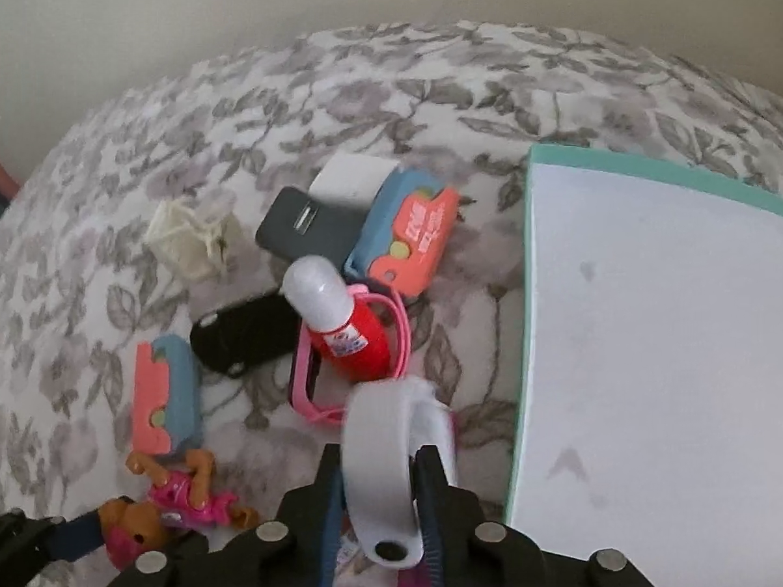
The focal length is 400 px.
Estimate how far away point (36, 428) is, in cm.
23.3
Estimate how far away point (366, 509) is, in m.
0.10
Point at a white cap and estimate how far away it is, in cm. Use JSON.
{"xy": [312, 284], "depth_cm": 12.7}
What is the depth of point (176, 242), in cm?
20.7
